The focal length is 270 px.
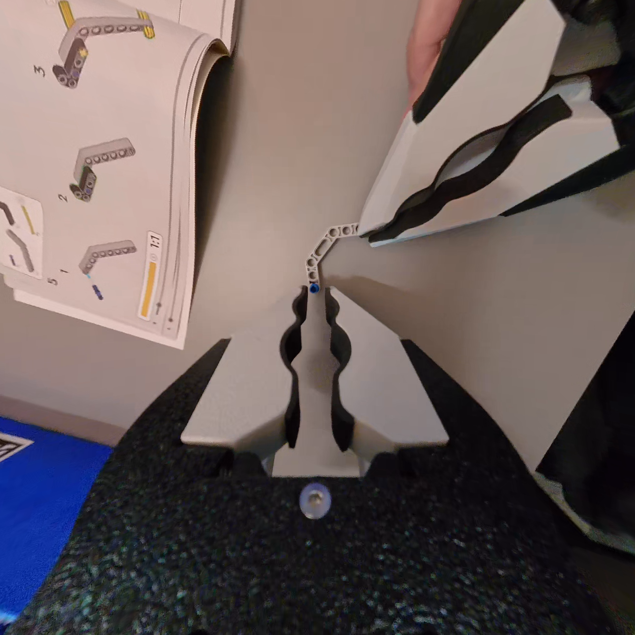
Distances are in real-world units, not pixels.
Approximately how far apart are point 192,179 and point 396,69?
0.418 ft

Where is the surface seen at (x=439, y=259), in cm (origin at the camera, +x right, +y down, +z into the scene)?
(7.7, -3.7, 16.9)

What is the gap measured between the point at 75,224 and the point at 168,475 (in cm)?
19.0

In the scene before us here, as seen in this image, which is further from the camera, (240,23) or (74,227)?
(74,227)

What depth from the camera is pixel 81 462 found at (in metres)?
0.195

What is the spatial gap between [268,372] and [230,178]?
0.138m

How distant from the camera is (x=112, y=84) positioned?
130mm

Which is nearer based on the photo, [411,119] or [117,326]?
[411,119]

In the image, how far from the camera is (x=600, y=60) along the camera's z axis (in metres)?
0.140

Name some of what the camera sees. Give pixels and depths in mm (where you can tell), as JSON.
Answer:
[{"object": "small blue pin", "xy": [313, 288]}, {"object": "light grey bent beam", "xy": [321, 249], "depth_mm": 171}, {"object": "open instruction booklet", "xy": [103, 172], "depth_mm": 151}]

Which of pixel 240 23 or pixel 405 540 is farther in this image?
pixel 240 23

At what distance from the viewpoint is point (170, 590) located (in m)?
0.040

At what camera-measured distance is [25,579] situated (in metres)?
0.125

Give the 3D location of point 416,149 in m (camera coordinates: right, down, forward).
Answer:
(0.040, -0.068, 0.108)

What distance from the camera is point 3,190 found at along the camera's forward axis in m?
0.165

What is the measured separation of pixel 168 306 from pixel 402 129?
6.82 inches

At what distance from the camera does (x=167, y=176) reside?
0.147 m

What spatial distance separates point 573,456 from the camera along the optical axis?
0.201m
